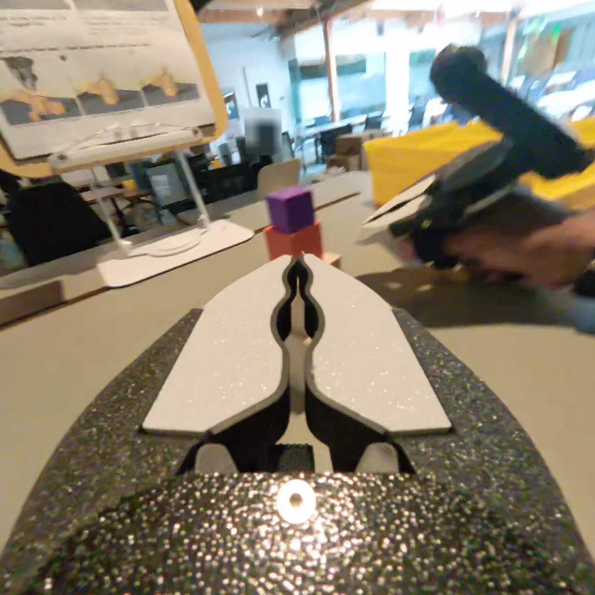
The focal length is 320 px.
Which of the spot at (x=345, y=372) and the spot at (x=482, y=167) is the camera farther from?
spot at (x=482, y=167)
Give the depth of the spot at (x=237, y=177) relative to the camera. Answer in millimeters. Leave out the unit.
2612
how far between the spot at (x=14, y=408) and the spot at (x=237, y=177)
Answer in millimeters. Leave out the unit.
2608
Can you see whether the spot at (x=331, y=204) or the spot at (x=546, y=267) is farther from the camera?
spot at (x=331, y=204)
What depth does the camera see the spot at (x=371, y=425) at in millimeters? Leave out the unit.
66
